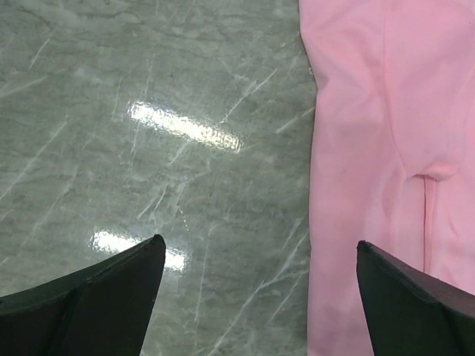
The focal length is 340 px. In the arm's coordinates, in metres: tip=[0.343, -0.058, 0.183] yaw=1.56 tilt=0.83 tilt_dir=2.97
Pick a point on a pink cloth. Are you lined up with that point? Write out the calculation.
Pink cloth: pixel (415, 175)
Spot straight below the gripper: (236, 213)
Error right in the picture ~ 0.180 m
Error up in the picture ~ 0.039 m
Picture right, in the arm's axes = (cos(yaw), sin(yaw)) = (cos(1.56), sin(1.56)) = (0.011, 1.000)
Picture up, in the arm's axes = (-sin(yaw), cos(yaw)) = (-1.000, 0.011)
Move = error right * picture right + error up * picture up = 0.180 * (0.011, 1.000) + 0.039 * (-1.000, 0.011) = (-0.037, 0.180) m
New position = tip + move = (0.343, -0.058) + (-0.037, 0.180) = (0.306, 0.122) m
Distance to move = sqrt((-0.037)**2 + 0.180**2) = 0.184 m
Lined up (within 0.02 m)? 0.184 >= 0.02, so no
